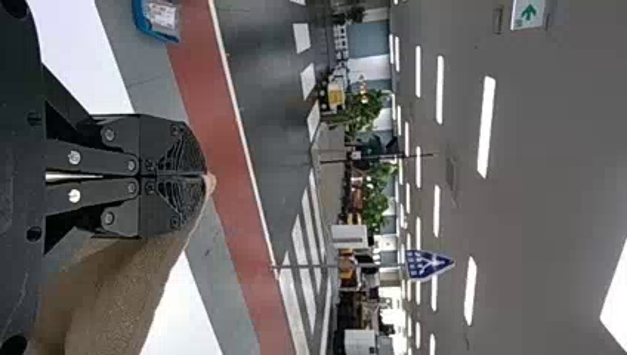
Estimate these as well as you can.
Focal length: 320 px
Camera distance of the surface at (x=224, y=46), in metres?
~2.999 m

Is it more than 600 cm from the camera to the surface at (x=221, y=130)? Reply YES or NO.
NO

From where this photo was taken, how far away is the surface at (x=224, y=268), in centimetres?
~262.3 cm

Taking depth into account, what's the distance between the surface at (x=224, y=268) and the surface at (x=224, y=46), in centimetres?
~201.5 cm

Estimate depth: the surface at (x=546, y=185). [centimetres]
~272.1 cm

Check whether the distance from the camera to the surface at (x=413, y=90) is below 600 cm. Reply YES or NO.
NO

